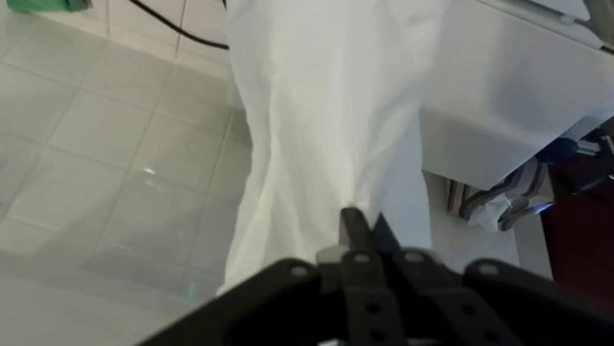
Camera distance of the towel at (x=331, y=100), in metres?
0.169 metres
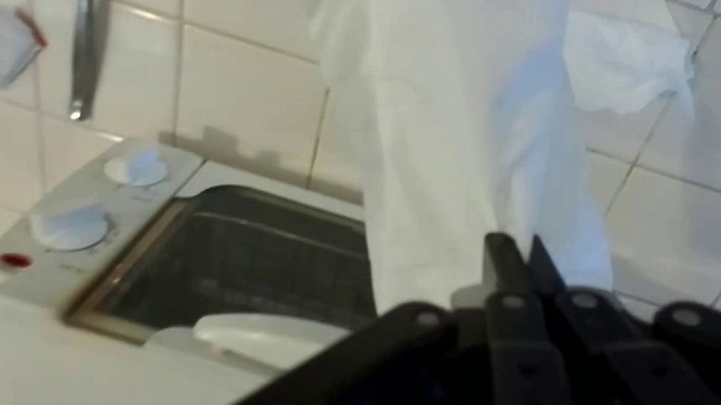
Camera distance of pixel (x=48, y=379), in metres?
0.353 metres
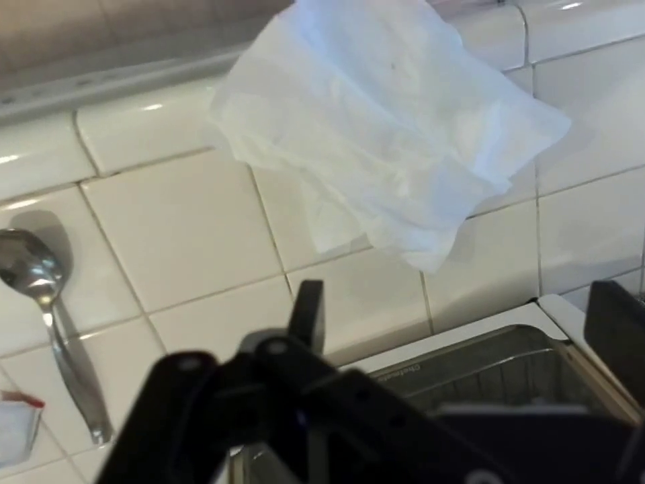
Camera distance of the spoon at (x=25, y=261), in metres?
0.350 metres
